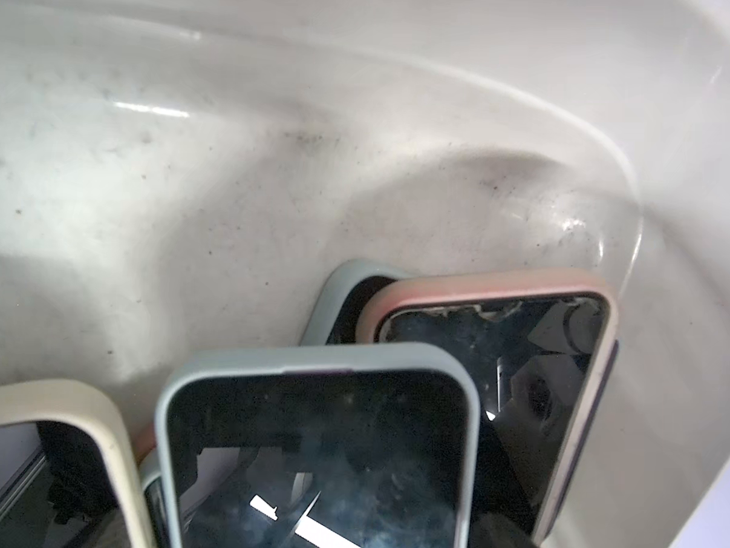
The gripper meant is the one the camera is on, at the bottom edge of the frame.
How far to the side of the end effector does the pink-cased phone lie, in cm? A rough figure will do. Use a full sentence.
The side-to-side move that centers the gripper on the pink-cased phone is 7 centimetres to the right.
Forward distance along the tool axis, fingertips to the pink-cased phone, in cm? A rough figure will do. Use a full sentence.
Measured along the approach axis, the fingertips are short of the pink-cased phone by 4 centimetres.
What vertical correction in the tool frame aligns the tool tip with the pink-cased phone, in cm? A rough figure will do. Use a full sentence.
In the wrist camera image, the vertical offset of the pink-cased phone from the gripper's pointing line is 3 centimetres up.
